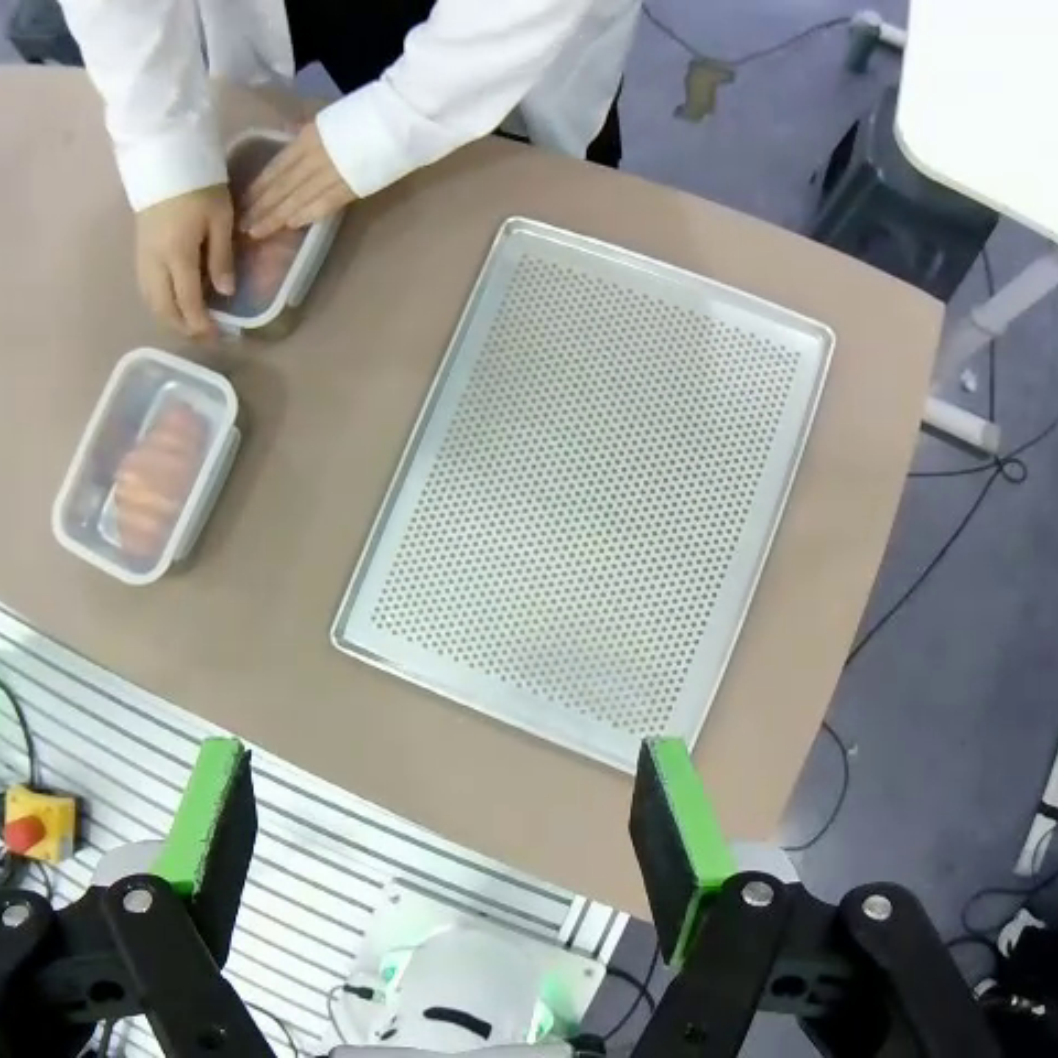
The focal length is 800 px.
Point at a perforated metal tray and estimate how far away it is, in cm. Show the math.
Pixel: (567, 545)
Edges: (416, 421), (761, 563)
Apparent span = sqrt((761 - 416)**2 + (563 - 421)**2) = 373 px
Actual span ~ 30.9 cm
Distance = focal length * actual span / apparent span = 800 * 30.9 / 373 = 66.3 cm
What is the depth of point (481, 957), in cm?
68.7
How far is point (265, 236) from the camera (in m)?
0.665
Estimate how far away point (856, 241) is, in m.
1.260
